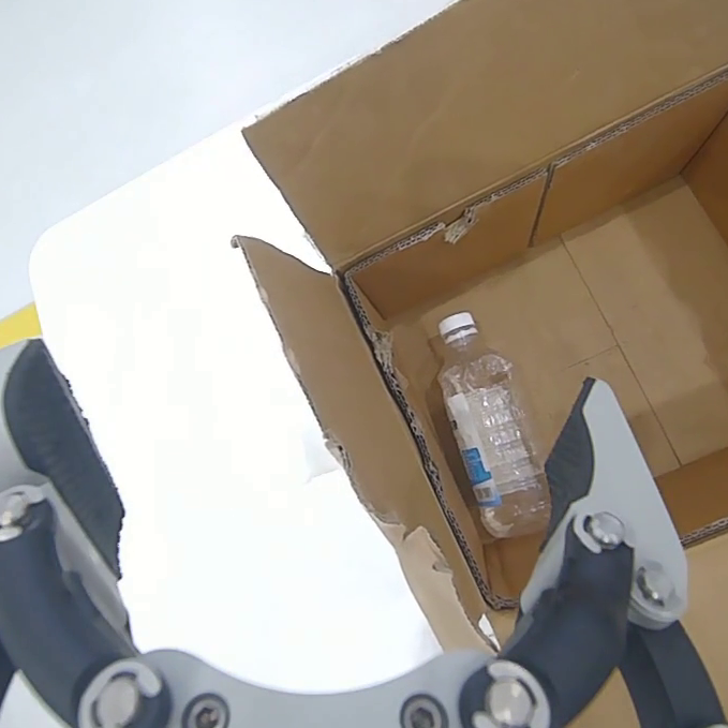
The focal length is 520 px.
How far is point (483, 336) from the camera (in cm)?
46.5
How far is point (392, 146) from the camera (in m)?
0.278
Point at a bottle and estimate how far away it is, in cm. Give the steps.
Location: (484, 406)
Edges: (457, 314), (523, 534)
Span in the image = sqrt((523 - 457)^2 + (534 - 314)^2) = 230 px
Real span: about 18.2 cm
Depth = focal length * real span / span in the image = 520 * 18.2 / 230 = 41.1 cm
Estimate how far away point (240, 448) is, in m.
0.519
